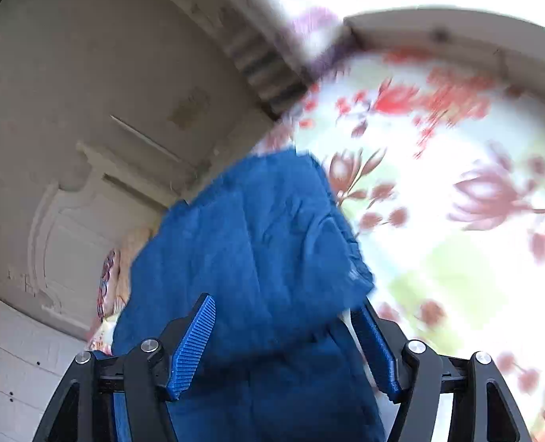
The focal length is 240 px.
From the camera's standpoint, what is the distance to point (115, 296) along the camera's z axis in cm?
89.1

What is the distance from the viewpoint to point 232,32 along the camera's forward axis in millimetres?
532

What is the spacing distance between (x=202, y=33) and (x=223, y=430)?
111.3cm

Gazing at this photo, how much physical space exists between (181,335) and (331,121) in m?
0.229

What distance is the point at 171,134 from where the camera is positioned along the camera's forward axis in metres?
0.956

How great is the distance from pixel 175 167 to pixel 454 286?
1.123 meters

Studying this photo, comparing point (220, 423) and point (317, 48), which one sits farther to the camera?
point (317, 48)

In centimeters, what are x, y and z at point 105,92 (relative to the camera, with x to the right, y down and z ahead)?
(-70.7, -55.7, 74.7)

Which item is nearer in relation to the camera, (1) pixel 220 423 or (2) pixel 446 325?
(2) pixel 446 325

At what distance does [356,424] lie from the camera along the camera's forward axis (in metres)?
0.083

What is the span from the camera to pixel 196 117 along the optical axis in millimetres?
946

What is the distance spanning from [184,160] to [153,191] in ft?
0.672

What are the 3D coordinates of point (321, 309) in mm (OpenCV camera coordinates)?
(23, 42, 111)

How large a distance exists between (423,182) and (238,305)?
0.135 metres

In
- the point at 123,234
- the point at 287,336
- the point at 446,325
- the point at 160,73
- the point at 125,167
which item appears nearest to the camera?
the point at 446,325

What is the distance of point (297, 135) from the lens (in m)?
0.264

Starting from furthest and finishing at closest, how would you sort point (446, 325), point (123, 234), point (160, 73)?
point (123, 234) > point (160, 73) > point (446, 325)

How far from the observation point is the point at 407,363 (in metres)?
0.061

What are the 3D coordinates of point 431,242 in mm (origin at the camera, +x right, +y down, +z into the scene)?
(85, 10, 111)

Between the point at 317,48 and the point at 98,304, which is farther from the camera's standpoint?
the point at 98,304

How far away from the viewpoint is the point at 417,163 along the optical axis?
0.139 metres

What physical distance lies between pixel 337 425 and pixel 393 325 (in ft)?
0.209

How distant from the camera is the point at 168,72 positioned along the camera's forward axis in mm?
797
